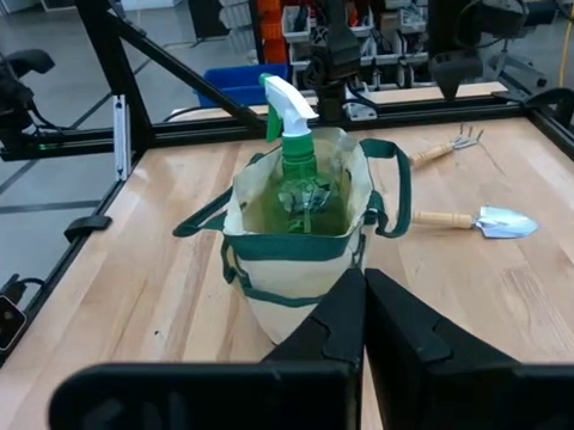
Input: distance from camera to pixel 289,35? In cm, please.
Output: It's 227.2 centimetres away.
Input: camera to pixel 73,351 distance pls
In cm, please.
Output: The depth is 41.1 centimetres.
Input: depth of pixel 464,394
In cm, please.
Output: Looks like 4.3 centimetres.
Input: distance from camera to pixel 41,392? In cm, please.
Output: Pixel 41,392 sits about 37.9 centimetres away.
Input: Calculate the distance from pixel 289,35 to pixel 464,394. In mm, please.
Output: Straight line: 2475 millimetres.
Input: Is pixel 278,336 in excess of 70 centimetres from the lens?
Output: no
